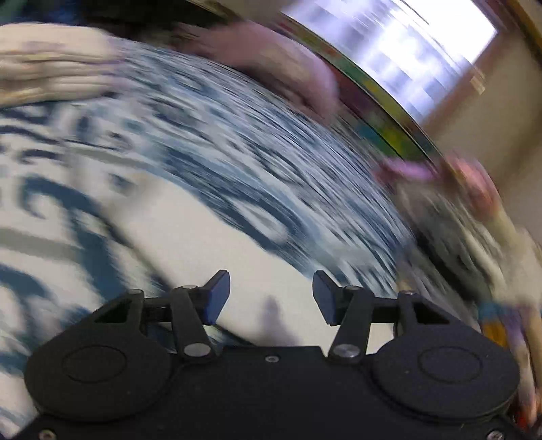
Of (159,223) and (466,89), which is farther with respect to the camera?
(466,89)

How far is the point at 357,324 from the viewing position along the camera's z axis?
0.073m

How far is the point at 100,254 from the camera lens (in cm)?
13.6

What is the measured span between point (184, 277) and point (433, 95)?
1836 mm

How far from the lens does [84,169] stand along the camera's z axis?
0.547 ft

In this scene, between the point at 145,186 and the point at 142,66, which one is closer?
the point at 145,186

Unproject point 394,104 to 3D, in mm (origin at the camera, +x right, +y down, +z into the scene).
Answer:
(760, -711, 1332)

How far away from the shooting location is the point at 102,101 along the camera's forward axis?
0.241 meters

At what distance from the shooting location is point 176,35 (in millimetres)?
1040

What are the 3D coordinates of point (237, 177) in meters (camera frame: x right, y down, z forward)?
(-0.045, -0.052, 0.321)

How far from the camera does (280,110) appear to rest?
80.2 centimetres

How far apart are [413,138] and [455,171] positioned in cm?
85.3

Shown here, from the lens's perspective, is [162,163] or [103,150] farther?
[162,163]

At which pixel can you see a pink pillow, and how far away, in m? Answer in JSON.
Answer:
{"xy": [281, 74], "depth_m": 0.917}

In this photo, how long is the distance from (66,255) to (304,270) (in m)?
0.226

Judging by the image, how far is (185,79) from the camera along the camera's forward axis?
1.531 feet

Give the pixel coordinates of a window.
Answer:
[390,47]

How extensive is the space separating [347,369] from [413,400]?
2.0 cm

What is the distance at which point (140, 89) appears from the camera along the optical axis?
317 millimetres

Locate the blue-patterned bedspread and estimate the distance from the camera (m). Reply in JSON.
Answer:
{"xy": [236, 142], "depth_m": 0.398}

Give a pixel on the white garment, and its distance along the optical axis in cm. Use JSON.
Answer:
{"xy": [209, 244], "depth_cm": 21.0}
